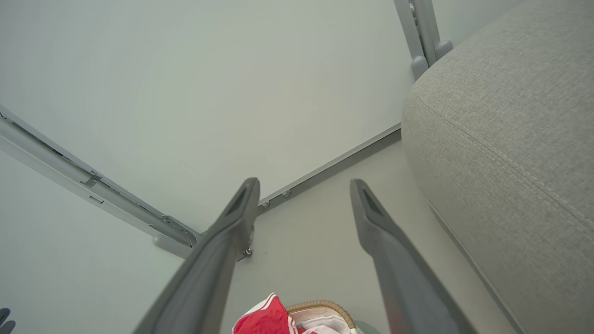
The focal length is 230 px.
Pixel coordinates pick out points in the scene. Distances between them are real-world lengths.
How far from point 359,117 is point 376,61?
6.15 inches

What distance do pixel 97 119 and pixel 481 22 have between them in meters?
1.025

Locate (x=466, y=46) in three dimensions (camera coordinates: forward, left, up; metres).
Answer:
(0.316, -0.242, 0.171)

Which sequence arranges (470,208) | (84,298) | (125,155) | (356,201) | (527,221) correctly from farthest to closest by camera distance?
(125,155) → (84,298) → (470,208) → (527,221) → (356,201)

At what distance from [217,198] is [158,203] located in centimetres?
21.0

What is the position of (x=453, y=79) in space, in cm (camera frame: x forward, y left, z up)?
(29.2, -20.5, 11.4)

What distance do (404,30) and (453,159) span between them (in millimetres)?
432

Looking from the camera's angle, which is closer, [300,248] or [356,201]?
[356,201]

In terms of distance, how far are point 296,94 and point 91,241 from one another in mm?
663

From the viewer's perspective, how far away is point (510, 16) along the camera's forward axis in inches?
11.47

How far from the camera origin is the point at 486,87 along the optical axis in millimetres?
247

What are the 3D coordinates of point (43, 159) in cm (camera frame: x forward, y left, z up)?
(57.7, 68.2, 1.8)

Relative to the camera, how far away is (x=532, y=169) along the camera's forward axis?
0.183 m

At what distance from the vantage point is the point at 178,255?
768 mm

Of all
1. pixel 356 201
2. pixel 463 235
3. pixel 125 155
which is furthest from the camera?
pixel 125 155

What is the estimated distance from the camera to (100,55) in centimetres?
50.6

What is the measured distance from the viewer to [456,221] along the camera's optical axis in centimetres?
31.3

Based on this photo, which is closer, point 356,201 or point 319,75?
point 356,201

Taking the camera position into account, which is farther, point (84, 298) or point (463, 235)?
point (84, 298)

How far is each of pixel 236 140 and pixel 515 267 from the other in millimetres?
639

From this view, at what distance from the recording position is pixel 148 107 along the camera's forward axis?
1.950ft

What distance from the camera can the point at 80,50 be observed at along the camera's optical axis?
49.3 centimetres

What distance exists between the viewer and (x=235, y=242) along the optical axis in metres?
0.083
